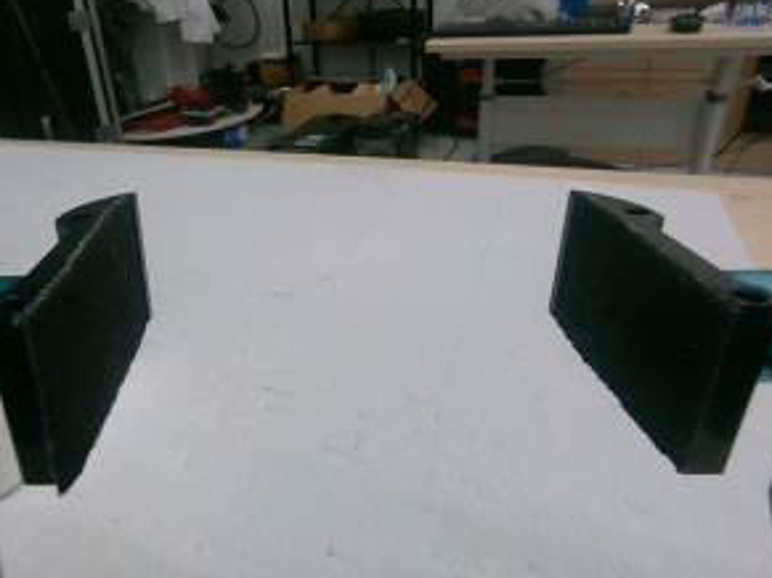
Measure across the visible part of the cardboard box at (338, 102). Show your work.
Actual span ≈ 67.5 cm
Edge pixels: (285, 108), (425, 94)
Span in the image = √((425 - 285)² + (108 - 94)²) = 141 px
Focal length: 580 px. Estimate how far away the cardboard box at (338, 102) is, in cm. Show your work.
Distance from the camera = focal length × actual span / span in the image = 580 × 67.5 / 141 = 277.7 cm
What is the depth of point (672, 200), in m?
0.356
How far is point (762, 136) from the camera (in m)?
2.036
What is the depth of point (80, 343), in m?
0.082
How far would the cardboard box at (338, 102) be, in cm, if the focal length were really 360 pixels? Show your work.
Distance from the camera = focal length × actual span / span in the image = 360 × 67.5 / 141 = 172.3 cm
